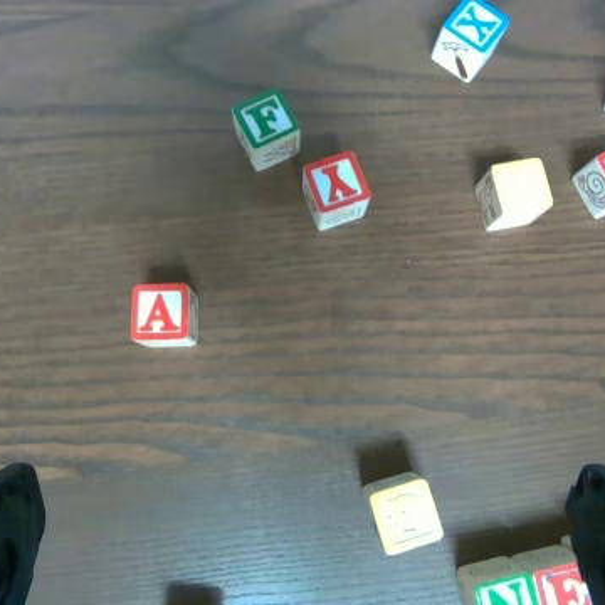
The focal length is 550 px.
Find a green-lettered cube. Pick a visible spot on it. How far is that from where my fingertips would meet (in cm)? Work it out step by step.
Where the fingertips would meet: pixel (295, 496), depth ≈ 9.5 cm
Green-lettered cube: pixel (266, 120), depth ≈ 31.1 cm
Ahead = object depth − fingertip depth = 31.1 − 9.5 = 21.6 cm
Right of the fingertips ≈ -1.9 cm
Down from the fingertips ≈ -13.8 cm
Total distance = √(ahead² + right² + down²) = √(21.6² + (-1.9)² + (-13.8)²) = 25.7 cm
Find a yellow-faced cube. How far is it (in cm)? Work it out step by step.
Position in the image: (400, 494)
Opposite edges: (393, 478), (415, 547)
Size in the image = √((415 − 393)² + (547 − 478)²) = 72 px
Real size ≈ 3.4 cm
Distance = focal length × real size / size in the image = 550 × 3.4 / 72 = 26.0 cm
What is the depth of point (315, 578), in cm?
29.3
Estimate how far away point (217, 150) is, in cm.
34.0
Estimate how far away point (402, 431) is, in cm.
30.9
